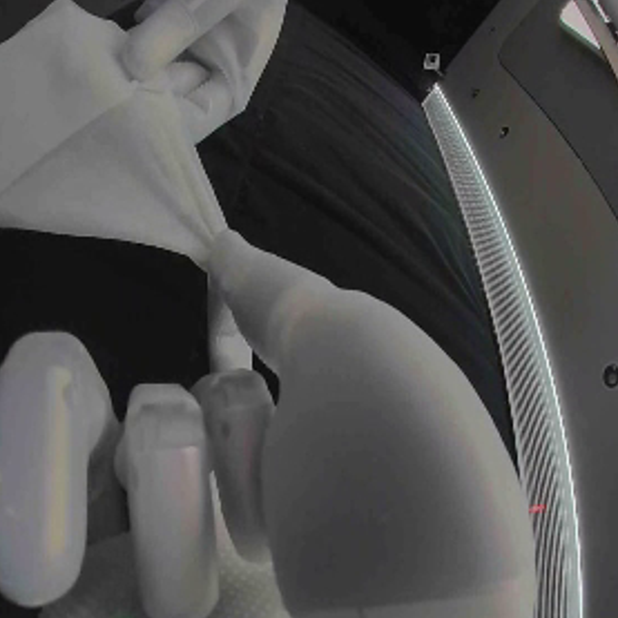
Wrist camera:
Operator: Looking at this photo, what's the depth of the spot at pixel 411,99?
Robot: 8.1 ft.
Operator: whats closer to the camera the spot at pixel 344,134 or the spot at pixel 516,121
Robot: The spot at pixel 344,134.
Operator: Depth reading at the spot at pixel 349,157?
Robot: 4.0 ft.
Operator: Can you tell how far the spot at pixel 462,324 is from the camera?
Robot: 4.1 ft.
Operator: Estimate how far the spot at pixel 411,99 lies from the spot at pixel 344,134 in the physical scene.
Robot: 5.5 ft.
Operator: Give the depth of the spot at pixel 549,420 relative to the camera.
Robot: 3.4 ft.
